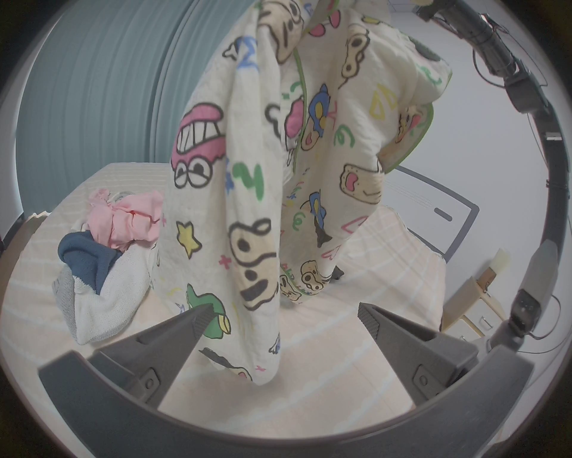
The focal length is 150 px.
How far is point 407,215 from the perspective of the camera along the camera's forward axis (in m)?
1.042

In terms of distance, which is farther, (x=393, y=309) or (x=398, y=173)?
(x=398, y=173)

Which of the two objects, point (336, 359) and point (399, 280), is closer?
point (336, 359)

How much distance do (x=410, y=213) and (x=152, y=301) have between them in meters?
1.495

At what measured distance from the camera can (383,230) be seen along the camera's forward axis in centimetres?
77.5

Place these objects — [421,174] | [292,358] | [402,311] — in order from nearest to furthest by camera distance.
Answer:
[292,358]
[402,311]
[421,174]

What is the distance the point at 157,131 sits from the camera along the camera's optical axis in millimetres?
842

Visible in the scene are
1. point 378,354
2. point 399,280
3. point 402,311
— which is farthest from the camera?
point 399,280

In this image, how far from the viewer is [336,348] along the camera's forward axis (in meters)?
0.215

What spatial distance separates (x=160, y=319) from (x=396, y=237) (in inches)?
39.88

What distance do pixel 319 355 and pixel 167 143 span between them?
1.523 m

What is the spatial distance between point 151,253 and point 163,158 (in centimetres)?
123.9

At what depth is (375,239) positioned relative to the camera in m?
0.667

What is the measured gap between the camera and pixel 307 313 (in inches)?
10.54

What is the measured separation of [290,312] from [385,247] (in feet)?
1.879

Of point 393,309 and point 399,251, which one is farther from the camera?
point 399,251

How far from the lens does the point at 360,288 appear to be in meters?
0.365

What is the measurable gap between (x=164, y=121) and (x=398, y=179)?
1930 millimetres

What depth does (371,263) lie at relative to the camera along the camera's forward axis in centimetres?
47.7

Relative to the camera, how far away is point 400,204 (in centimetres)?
108.2

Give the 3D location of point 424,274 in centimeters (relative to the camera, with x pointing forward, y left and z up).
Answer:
(50.4, -59.1, -19.6)

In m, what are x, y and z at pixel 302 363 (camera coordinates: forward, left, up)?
(0.185, -0.026, -0.200)

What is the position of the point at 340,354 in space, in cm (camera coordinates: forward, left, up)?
(20.7, -9.3, -21.0)
